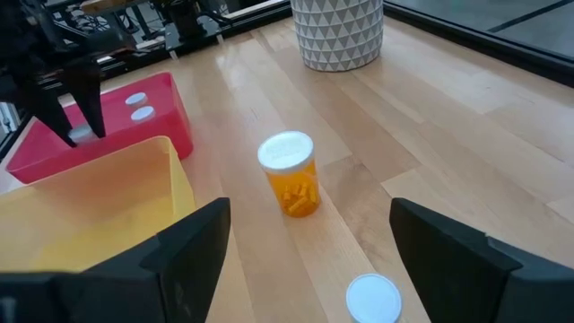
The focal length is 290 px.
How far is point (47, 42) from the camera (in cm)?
27.4
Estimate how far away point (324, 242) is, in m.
0.235
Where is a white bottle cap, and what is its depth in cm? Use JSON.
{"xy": [144, 113], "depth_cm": 33.2}
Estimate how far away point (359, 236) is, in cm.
23.3
